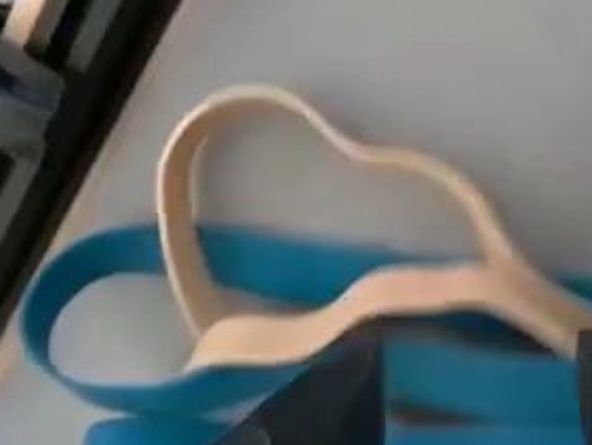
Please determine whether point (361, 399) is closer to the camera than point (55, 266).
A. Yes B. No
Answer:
A
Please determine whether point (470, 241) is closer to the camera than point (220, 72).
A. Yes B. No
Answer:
A
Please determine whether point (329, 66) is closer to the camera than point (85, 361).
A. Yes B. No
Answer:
A
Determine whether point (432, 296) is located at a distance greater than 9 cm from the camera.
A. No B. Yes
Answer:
B
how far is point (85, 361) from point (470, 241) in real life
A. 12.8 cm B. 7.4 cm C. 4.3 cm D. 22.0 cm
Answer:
A
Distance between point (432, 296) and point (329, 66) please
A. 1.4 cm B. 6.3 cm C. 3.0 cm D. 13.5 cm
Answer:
B
